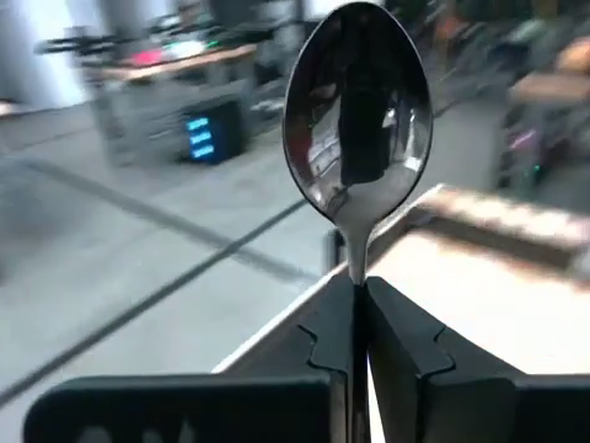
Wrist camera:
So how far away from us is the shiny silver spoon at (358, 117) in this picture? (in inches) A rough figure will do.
4 inches.
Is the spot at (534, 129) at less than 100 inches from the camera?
Yes.
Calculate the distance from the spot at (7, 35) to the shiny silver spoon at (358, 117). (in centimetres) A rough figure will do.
568 centimetres.
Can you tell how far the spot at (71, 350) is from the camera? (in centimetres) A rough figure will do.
177 centimetres.
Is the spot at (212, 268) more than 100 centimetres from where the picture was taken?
Yes.
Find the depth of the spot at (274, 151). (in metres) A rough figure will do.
3.66 metres.
